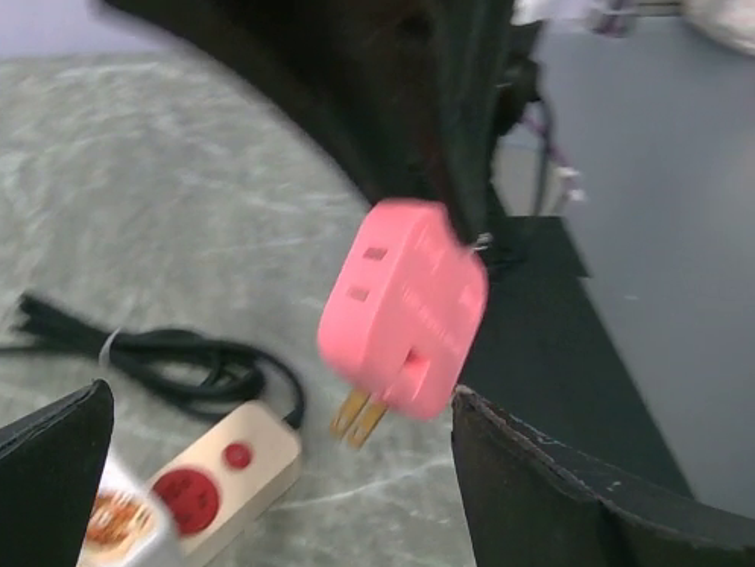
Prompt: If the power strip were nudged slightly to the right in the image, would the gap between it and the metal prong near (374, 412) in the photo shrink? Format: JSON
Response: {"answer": "yes"}

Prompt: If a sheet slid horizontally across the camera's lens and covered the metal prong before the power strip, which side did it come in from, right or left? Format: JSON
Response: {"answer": "right"}

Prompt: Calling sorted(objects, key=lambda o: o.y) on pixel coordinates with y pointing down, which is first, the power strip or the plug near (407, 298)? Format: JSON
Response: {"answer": "the plug"}

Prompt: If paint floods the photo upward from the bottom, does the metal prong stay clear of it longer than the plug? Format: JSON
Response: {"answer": "no"}

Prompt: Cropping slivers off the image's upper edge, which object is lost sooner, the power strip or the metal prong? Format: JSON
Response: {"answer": "the metal prong"}

